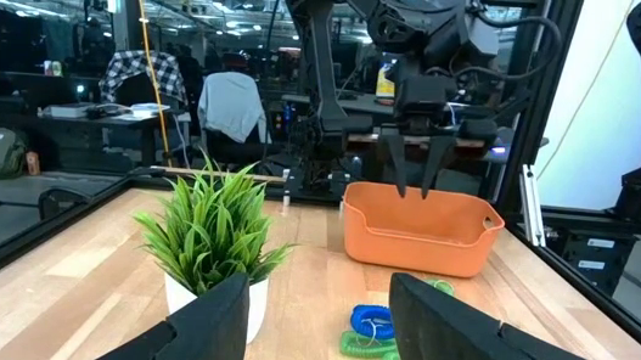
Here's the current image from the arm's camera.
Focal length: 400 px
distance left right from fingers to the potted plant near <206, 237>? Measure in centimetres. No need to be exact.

7 centimetres to the left

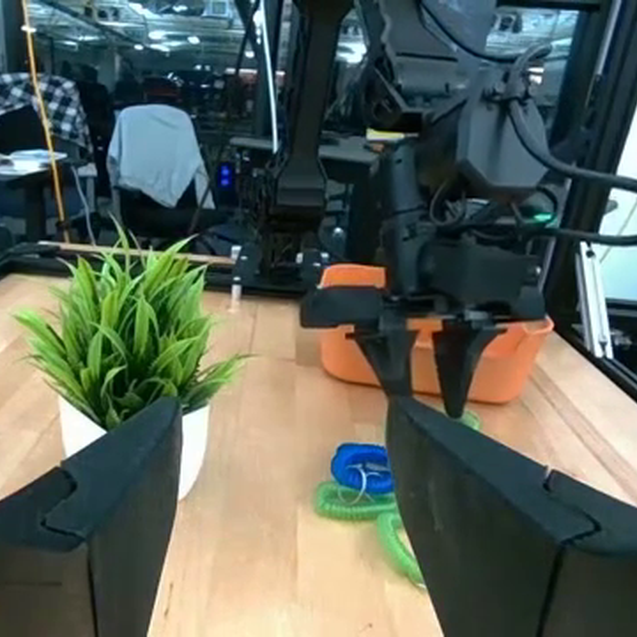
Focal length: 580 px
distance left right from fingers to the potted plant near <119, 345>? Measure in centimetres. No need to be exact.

7 centimetres to the left

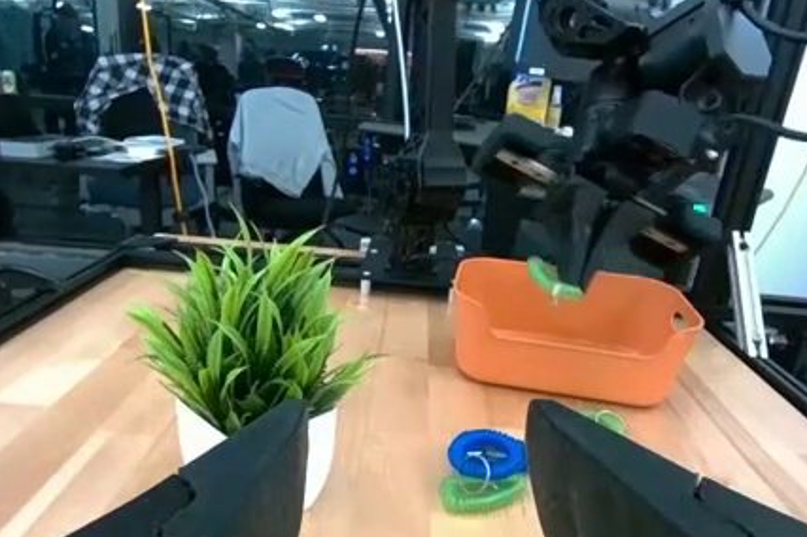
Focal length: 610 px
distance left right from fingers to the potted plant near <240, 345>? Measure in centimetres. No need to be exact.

7 centimetres to the left

